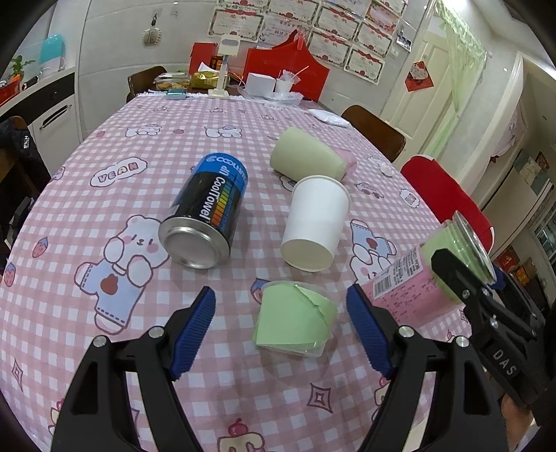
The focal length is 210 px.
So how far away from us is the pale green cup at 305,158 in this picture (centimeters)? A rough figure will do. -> Approximately 29 centimeters.
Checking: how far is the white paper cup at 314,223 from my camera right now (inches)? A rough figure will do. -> Approximately 8 inches.
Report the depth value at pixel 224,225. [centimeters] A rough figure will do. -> Approximately 16 centimeters.
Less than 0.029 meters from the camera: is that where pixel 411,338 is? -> No.
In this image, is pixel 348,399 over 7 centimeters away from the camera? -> Yes.
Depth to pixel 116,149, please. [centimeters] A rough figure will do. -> Approximately 28 centimeters.
